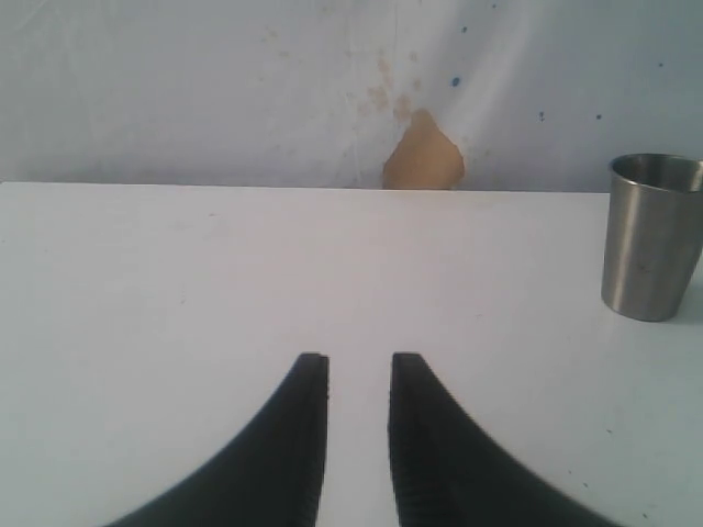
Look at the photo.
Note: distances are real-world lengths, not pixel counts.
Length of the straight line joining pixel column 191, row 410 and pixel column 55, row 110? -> 55.5cm.
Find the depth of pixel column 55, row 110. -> 74.2cm.
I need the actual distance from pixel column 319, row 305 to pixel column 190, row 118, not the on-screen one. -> 38.6cm.
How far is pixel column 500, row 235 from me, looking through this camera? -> 59.4cm.
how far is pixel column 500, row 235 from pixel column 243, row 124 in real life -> 37.1cm.
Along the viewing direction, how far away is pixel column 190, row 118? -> 73.3cm.
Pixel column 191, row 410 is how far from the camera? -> 37.0cm.
